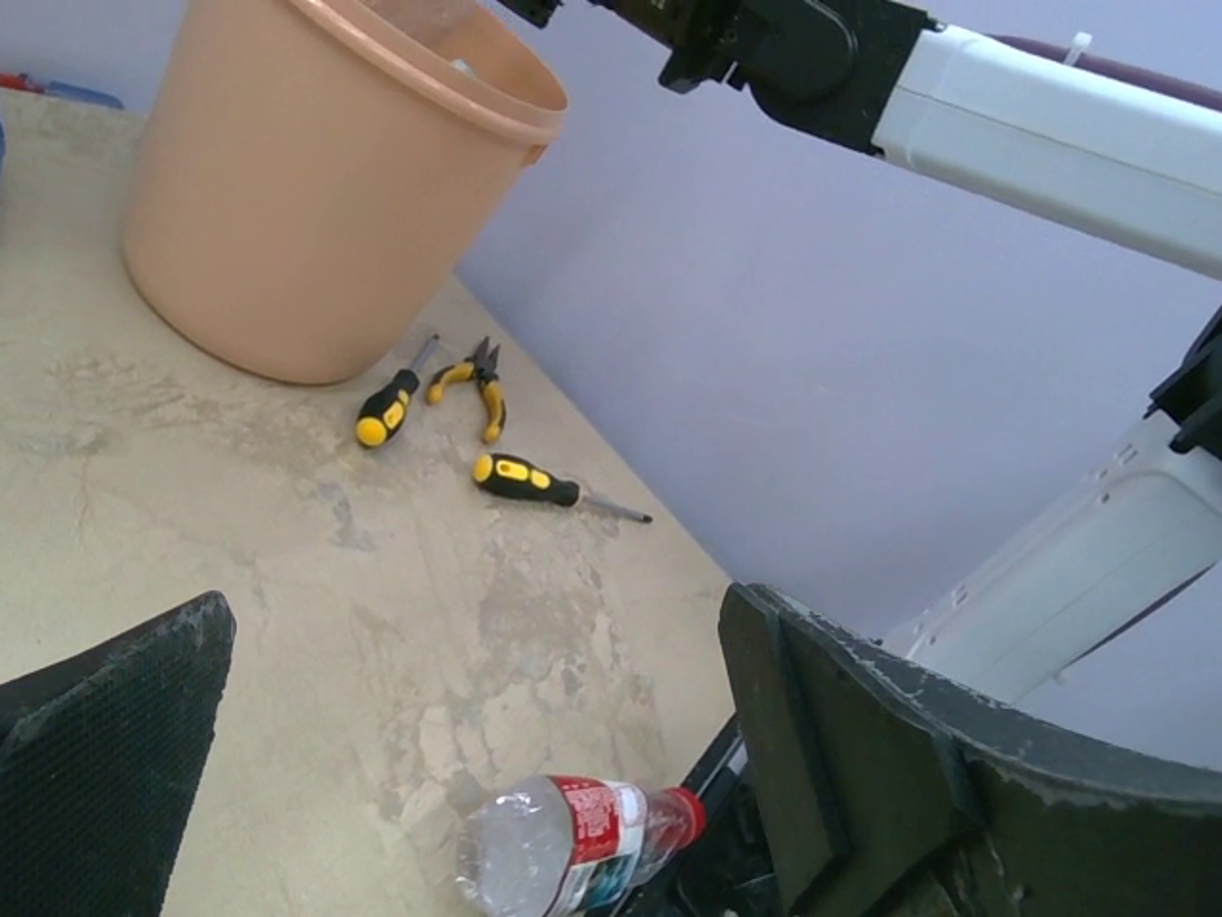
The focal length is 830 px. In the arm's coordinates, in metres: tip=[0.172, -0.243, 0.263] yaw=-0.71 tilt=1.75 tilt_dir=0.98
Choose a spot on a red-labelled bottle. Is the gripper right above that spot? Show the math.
Red-labelled bottle: at (571, 841)
Where the gripper would land: below the picture
Gap right in the picture ≈ 0.158 m
Gap up in the picture ≈ 0.097 m
Picture right, in the arm's axes = (cos(yaw), sin(yaw)) = (cos(-0.71), sin(-0.71)) = (0.758, -0.652)
Picture up, in the arm's axes = (-sin(yaw), cos(yaw)) = (0.652, 0.758)
Move = gap right × picture right + gap up × picture up = 0.158 × (0.758, -0.652) + 0.097 × (0.652, 0.758) = (0.183, -0.029) m
New position = tip + move = (0.172, -0.243) + (0.183, -0.029) = (0.355, -0.272) m
Distance to move = √(0.183² + (-0.029)²) = 0.185 m
Lined up (within 0.02 m)? 0.185 ≥ 0.02, so no
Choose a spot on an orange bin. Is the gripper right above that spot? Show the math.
Orange bin: at (283, 213)
Where the gripper would land: below the picture
Gap right in the picture ≈ -0.085 m
Gap up in the picture ≈ 0.367 m
Picture right, in the arm's axes = (cos(yaw), sin(yaw)) = (cos(-0.71), sin(-0.71)) = (0.758, -0.652)
Picture up, in the arm's axes = (-sin(yaw), cos(yaw)) = (0.652, 0.758)
Move = gap right × picture right + gap up × picture up = -0.085 × (0.758, -0.652) + 0.367 × (0.652, 0.758) = (0.175, 0.334) m
New position = tip + move = (0.172, -0.243) + (0.175, 0.334) = (0.347, 0.091) m
Distance to move = √(0.175² + 0.334²) = 0.377 m
Lined up (within 0.02 m)? 0.377 ≥ 0.02, so no
